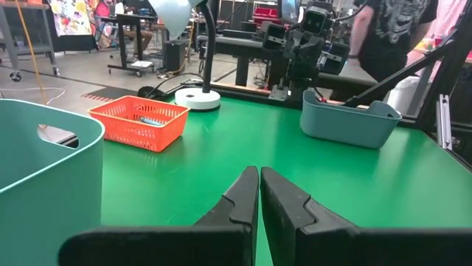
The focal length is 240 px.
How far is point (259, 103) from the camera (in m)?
0.749
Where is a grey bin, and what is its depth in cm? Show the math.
Location: (358, 126)
Opposite edges: (302, 113), (394, 127)
Size in the image = √((394 - 302)² + (127 - 113)²) = 93 px
True size ≈ 18.8 cm
Distance from the camera = focal length · true size / size in the image = 240 · 18.8 / 93 = 48.5 cm
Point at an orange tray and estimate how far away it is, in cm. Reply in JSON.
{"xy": [122, 111], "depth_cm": 49.9}
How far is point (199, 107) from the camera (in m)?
0.623
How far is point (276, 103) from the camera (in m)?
0.737
